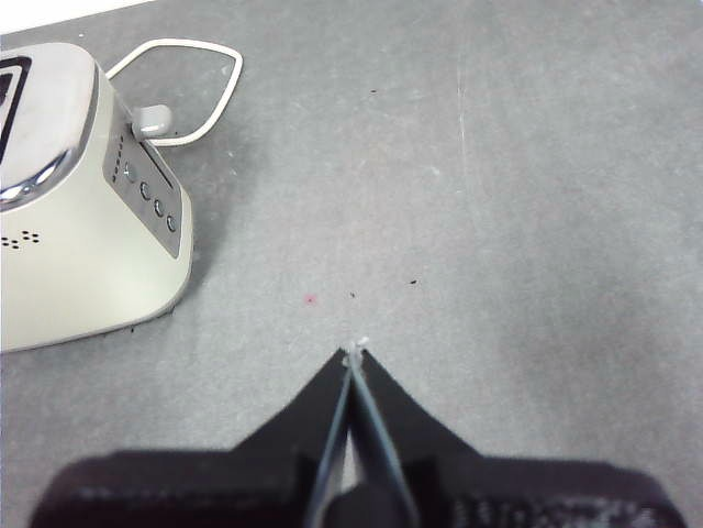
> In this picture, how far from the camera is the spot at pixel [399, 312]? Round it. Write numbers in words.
Forty-one centimetres.
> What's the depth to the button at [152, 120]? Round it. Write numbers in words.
Thirty-six centimetres.
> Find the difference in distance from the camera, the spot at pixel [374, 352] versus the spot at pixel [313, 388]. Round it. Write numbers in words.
Twenty-nine centimetres.
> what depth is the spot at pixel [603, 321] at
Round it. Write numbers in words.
Thirty-eight centimetres.
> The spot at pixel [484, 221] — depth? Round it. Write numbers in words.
Forty-four centimetres.
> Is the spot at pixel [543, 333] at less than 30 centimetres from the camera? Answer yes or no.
No.
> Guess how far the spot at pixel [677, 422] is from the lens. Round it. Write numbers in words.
Thirty-four centimetres.
